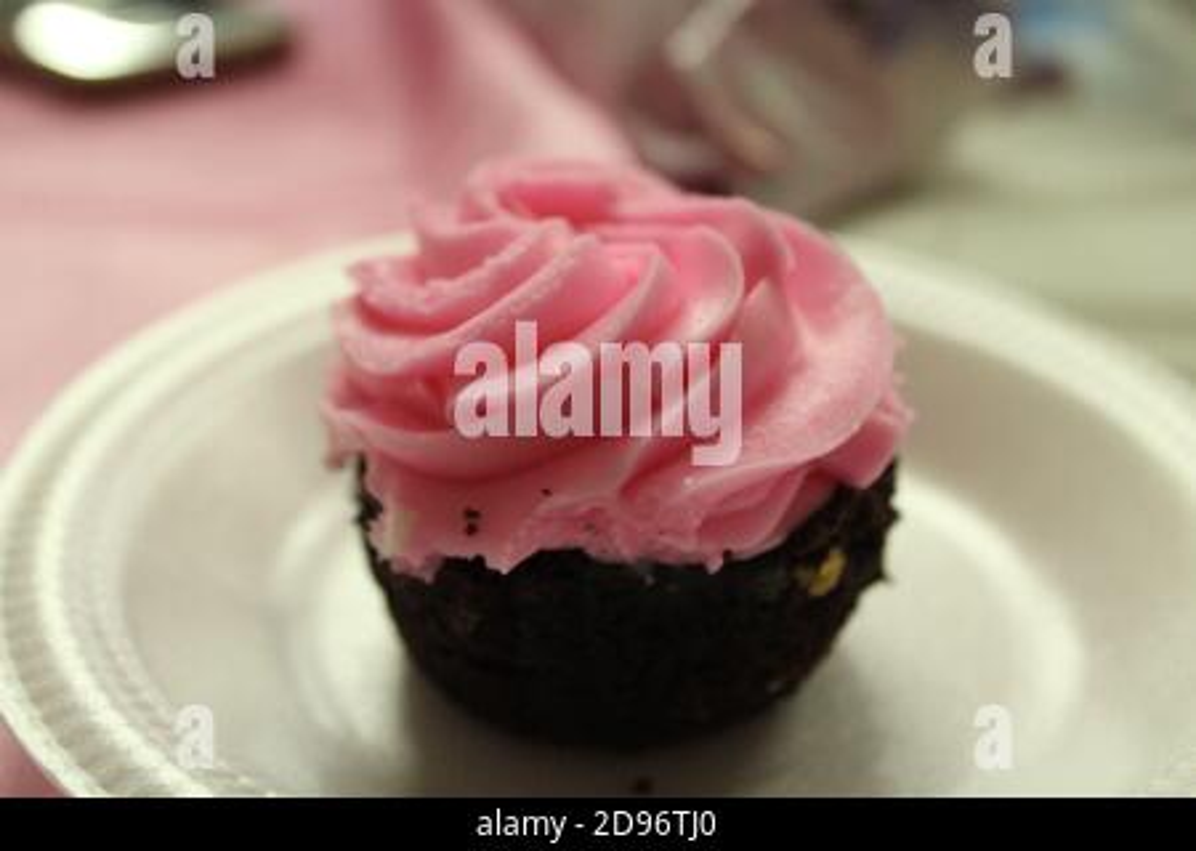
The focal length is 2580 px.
<question>If I'm looking through this camera, how far away is the spot at column 551, row 421?
A. 31 in
B. 12 in
C. 51 in
D. 20 in</question>
<answer>B</answer>
<question>Range to the cupcake?
A. 6 in
B. 12 in</question>
<answer>B</answer>
<question>What distance is the pink frosting swirl from the camera at?
A. 27 in
B. 3 in
C. 12 in
D. 6 in</question>
<answer>C</answer>
<question>quick q: the spot at column 216, row 708 under 32 in from the cam?
A. No
B. Yes</question>
<answer>B</answer>
<question>How far is the spot at column 867, row 530 located from the spot at column 551, row 421?
A. 3 in
B. 2 in</question>
<answer>B</answer>
<question>how far apart the spot at column 376, row 724 and the pink frosting swirl @ column 588, row 301
A. 12 in
B. 7 in
C. 4 in
D. 3 in</question>
<answer>D</answer>
